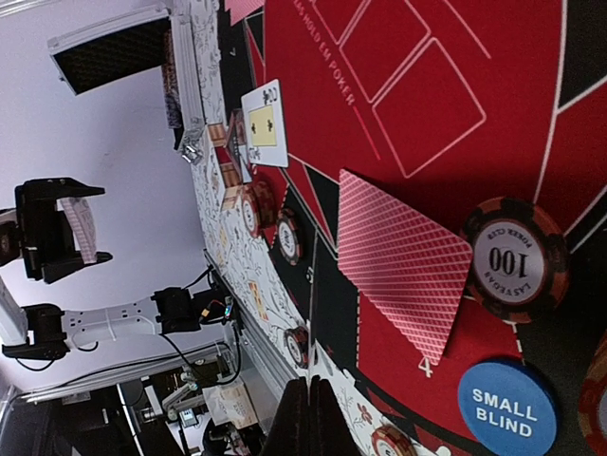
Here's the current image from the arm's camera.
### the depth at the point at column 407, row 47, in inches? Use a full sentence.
In camera coordinates, the point at column 407, row 47 has a depth of 4.1 inches.

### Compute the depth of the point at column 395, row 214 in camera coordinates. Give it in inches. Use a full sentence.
The point at column 395, row 214 appears at a camera distance of 5.2 inches.

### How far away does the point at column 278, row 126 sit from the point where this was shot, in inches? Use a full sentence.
Seen from the camera, the point at column 278, row 126 lies at a depth of 8.8 inches.

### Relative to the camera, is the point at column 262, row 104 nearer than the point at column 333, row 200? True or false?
False.

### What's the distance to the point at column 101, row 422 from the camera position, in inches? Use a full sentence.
The distance between the lens and the point at column 101, row 422 is 30.4 inches.

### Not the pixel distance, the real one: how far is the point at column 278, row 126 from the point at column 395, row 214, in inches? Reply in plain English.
Straight-line distance, the point at column 278, row 126 to the point at column 395, row 214: 5.0 inches.

